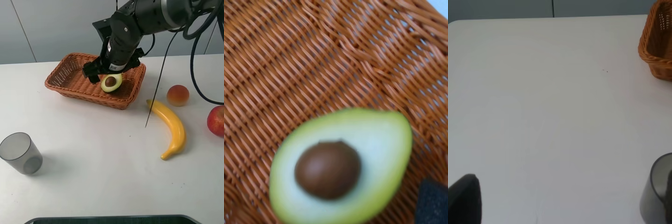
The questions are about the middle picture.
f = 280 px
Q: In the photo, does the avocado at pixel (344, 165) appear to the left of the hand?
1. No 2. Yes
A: 1
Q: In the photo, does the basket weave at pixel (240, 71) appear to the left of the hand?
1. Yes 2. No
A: 1
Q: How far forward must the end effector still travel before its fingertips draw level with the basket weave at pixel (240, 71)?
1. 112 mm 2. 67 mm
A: 1
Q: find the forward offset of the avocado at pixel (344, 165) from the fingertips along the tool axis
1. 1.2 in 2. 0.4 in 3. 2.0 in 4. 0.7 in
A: 1
